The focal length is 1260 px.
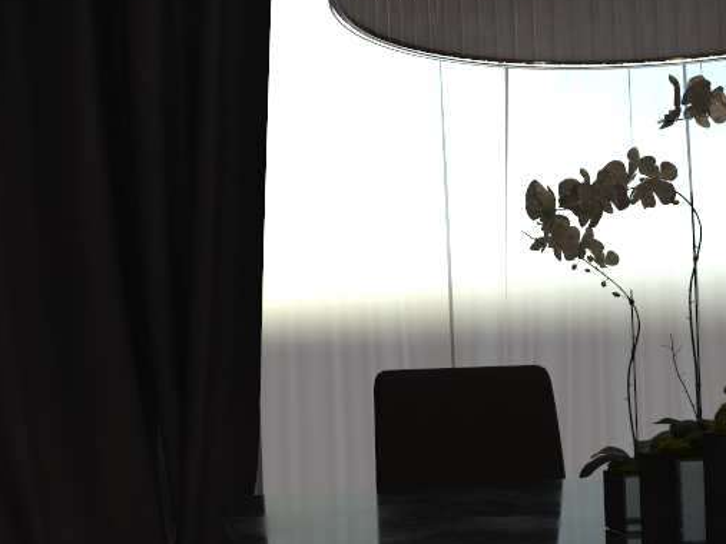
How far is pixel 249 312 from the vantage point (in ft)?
12.8

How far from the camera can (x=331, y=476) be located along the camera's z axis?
4.05 meters

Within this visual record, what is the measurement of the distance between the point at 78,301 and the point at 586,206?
8.62 ft

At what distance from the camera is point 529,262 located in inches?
170

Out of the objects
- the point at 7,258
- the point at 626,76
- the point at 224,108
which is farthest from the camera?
the point at 626,76

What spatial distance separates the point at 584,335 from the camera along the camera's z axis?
4353 millimetres

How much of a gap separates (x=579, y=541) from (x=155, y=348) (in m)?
2.46

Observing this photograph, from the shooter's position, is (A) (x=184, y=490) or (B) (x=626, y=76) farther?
(B) (x=626, y=76)

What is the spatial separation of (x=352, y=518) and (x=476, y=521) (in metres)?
0.19

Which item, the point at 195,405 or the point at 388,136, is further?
the point at 388,136

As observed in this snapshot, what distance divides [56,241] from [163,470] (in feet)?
2.57

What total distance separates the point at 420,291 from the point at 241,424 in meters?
0.76

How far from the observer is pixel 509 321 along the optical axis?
4.32m

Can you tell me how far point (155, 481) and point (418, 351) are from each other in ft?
3.20

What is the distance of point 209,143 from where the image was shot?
385cm

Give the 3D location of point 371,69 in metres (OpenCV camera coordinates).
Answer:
(0.03, -0.67, 4.22)

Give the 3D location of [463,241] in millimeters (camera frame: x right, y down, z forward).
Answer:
(338, -102, 4251)

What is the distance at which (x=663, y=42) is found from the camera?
5.81ft

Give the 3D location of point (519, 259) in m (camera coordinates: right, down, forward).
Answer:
(0.53, -0.04, 4.31)

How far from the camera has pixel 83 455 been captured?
3750mm

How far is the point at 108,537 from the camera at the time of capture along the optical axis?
3751 millimetres

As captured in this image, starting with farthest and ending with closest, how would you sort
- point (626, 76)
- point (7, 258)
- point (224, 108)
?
point (626, 76)
point (224, 108)
point (7, 258)
